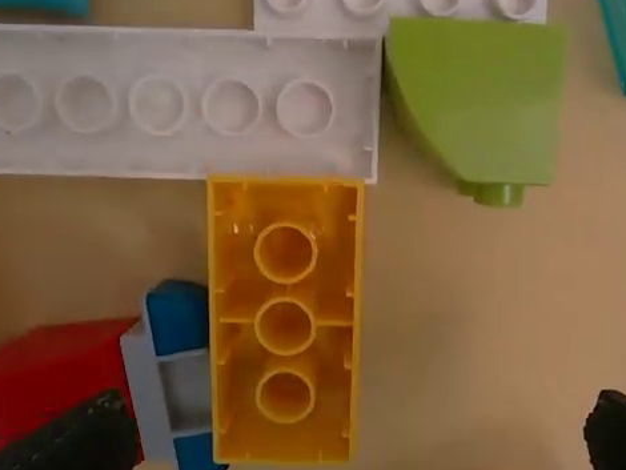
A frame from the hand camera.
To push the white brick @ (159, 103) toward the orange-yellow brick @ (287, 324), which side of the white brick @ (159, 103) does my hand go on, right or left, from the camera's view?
left
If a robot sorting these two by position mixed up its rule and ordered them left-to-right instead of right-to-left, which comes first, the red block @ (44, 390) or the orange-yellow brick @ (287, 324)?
the red block
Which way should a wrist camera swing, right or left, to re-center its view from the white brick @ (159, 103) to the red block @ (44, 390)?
left
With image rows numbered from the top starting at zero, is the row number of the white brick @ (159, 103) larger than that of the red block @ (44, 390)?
no
